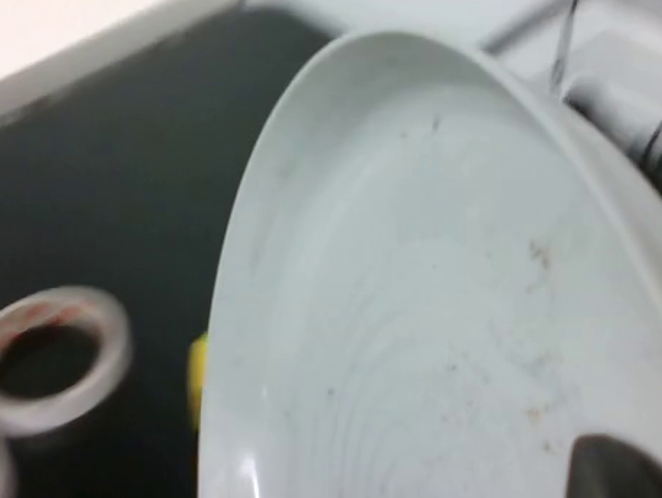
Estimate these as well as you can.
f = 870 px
is pixel (x=661, y=97) behind pixel (x=415, y=245) depth-wise
Return JSON.

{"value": true}

is pixel (x=126, y=487) behind pixel (x=249, y=442) depth-wise
Return JSON.

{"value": true}

is pixel (x=291, y=22) behind pixel (x=338, y=446) depth-wise
Return JSON.

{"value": true}

From pixel (x=333, y=448), how far is pixel (x=249, y=442)? I need it in inches. Return JSON.

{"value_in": 1.4}

Judging from the image, how far is pixel (x=126, y=487) from pixel (x=415, y=245)? I need it in inches. Return JSON.

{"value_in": 13.6}

please estimate depth for pixel (x=333, y=448)
I need it in inches. Return JSON.

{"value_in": 8.7}

Straight-line distance, pixel (x=338, y=446) to pixel (x=661, y=97)? I need it in inches. Return JSON.

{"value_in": 18.2}

